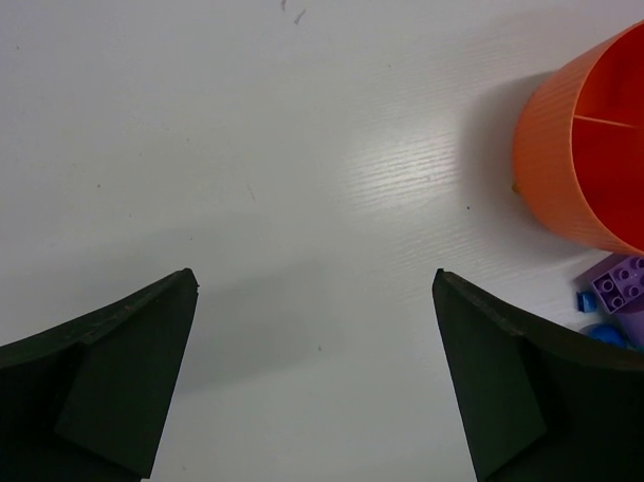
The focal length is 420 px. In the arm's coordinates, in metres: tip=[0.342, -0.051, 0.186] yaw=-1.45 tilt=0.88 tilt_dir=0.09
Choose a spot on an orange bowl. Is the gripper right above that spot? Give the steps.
Orange bowl: at (589, 143)
Going straight down, the gripper lands at: (313, 254)
Error right in the image ≈ 0.197 m
Error up in the image ≈ 0.078 m
Image right, in the arm's axes = (cos(yaw), sin(yaw)) = (cos(-1.45), sin(-1.45)) = (0.121, -0.993)
Image up, in the arm's axes = (-sin(yaw), cos(yaw)) = (0.993, 0.121)
Move = error right × image right + error up × image up = 0.197 × (0.121, -0.993) + 0.078 × (0.993, 0.121) = (0.101, -0.186) m
Goal = tip + move = (0.342, -0.051) + (0.101, -0.186) = (0.443, -0.237) m
Length of the move = √(0.101² + (-0.186)²) = 0.212 m
Lined up (within 0.02 m)? 0.212 ≥ 0.02, so no
